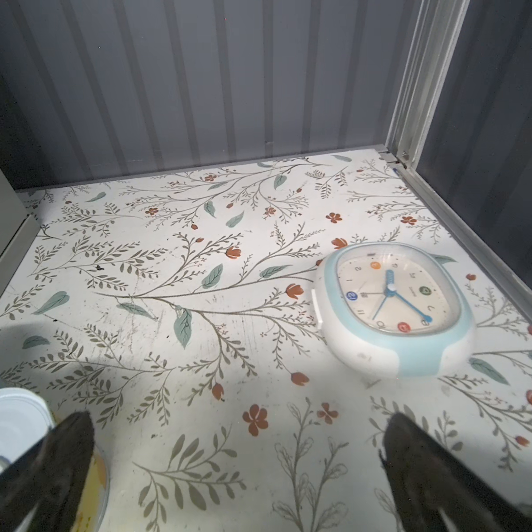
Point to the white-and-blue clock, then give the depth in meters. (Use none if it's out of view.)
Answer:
column 392, row 308, 0.206 m
